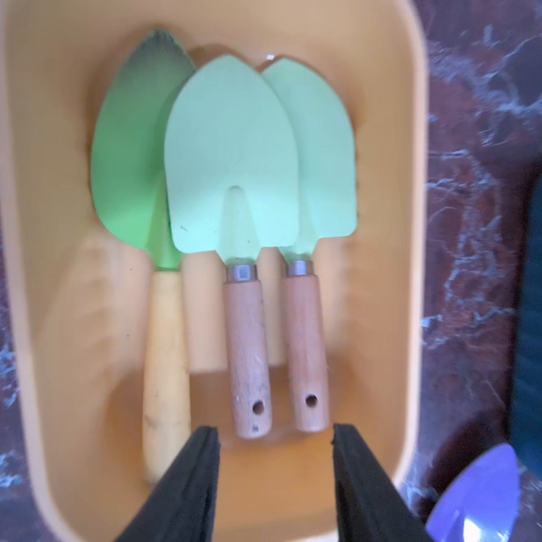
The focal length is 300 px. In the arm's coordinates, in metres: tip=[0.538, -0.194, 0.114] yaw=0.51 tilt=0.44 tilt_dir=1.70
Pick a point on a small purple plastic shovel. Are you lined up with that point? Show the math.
Small purple plastic shovel: pixel (473, 514)
Going straight down, the gripper lands at: (252, 360)
Gap right in the picture ≈ 0.166 m
Gap up in the picture ≈ -0.129 m
Picture right, in the arm's axes = (cos(yaw), sin(yaw)) = (cos(0.51), sin(0.51)) = (0.873, 0.488)
Picture up, in the arm's axes = (-sin(yaw), cos(yaw)) = (-0.488, 0.873)
Move = gap right × picture right + gap up × picture up = 0.166 × (0.873, 0.488) + (-0.129) × (-0.488, 0.873) = (0.208, -0.032) m
New position = tip + move = (0.538, -0.194) + (0.208, -0.032) = (0.746, -0.226) m
Distance to move = √(0.208² + (-0.032)²) = 0.210 m
Lined up (within 0.02 m)? 0.210 ≥ 0.02, so no
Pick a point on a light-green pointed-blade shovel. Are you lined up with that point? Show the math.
Light-green pointed-blade shovel: pixel (229, 138)
Going straight down, the gripper lands at: (252, 360)
Gap right in the picture ≈ -0.011 m
Gap up in the picture ≈ 0.111 m
Picture right, in the arm's axes = (cos(yaw), sin(yaw)) = (cos(0.51), sin(0.51)) = (0.873, 0.488)
Picture up, in the arm's axes = (-sin(yaw), cos(yaw)) = (-0.488, 0.873)
Move = gap right × picture right + gap up × picture up = -0.011 × (0.873, 0.488) + 0.111 × (-0.488, 0.873) = (-0.064, 0.092) m
New position = tip + move = (0.538, -0.194) + (-0.064, 0.092) = (0.474, -0.102) m
Distance to move = √((-0.064)² + 0.092²) = 0.112 m
Lined up (within 0.02 m)? 0.112 ≥ 0.02, so no
